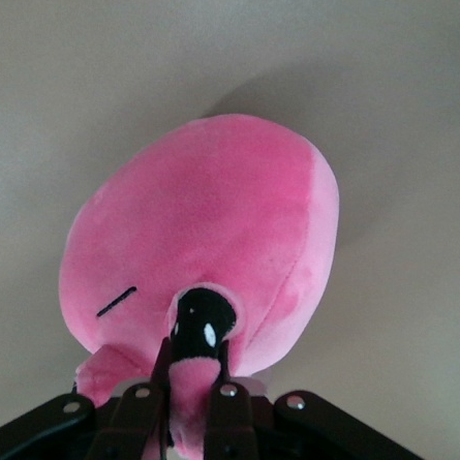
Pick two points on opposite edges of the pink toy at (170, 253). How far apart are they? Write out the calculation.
Physical span ≈ 12.9 cm
Endpoints: (86, 204), (302, 331)
Apparent span = √((302 - 86)² + (331 - 204)²) = 251 px
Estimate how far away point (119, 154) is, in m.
0.312
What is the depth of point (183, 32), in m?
0.274
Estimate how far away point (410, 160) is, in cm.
30.5
